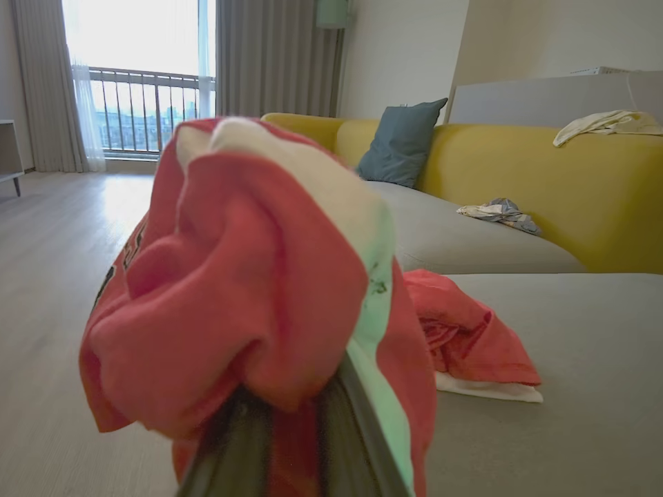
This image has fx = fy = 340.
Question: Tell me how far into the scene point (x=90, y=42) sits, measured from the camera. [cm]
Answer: 280.0 centimetres

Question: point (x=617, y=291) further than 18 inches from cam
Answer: yes

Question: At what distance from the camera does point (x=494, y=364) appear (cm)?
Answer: 33.3 centimetres

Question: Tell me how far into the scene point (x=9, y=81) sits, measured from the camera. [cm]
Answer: 234.0 centimetres

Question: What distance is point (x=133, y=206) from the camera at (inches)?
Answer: 82.7 inches

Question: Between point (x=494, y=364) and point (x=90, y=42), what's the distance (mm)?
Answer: 3914 millimetres

